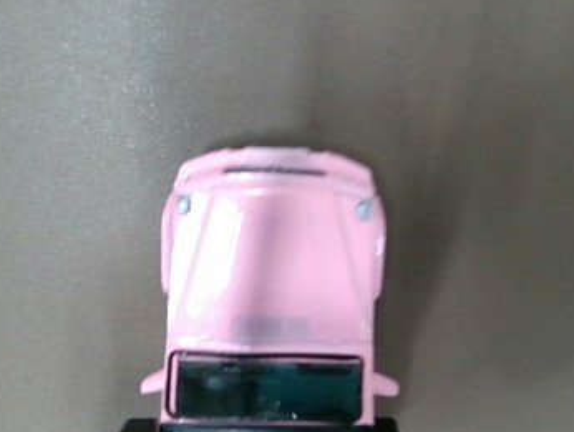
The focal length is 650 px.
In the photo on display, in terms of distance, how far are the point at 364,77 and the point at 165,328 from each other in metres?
0.083

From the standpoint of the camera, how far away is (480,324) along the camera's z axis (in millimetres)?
173

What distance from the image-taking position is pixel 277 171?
5.66 inches

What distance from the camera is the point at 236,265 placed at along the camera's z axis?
143 millimetres

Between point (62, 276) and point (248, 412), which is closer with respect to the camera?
point (248, 412)

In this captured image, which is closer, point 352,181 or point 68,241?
point 352,181

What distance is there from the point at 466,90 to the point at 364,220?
44mm

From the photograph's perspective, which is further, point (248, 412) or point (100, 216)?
point (100, 216)

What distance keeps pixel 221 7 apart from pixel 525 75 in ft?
0.252

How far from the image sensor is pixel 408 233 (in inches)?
6.57

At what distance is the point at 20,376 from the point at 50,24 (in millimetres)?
93

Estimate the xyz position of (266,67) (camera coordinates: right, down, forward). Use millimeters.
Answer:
(-5, -36, 157)

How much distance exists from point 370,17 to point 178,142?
2.22 inches

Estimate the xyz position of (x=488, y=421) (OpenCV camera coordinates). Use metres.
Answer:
(0.056, 0.057, 0.179)

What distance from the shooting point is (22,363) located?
17.4 centimetres

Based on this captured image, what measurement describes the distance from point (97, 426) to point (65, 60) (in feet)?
0.321

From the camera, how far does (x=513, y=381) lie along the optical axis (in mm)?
176

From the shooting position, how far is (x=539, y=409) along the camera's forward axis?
17.8 cm

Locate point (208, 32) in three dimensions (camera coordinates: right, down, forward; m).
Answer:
(-0.019, -0.044, 0.155)

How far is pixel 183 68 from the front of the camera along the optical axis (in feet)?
0.516

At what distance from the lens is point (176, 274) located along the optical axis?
14.7 cm
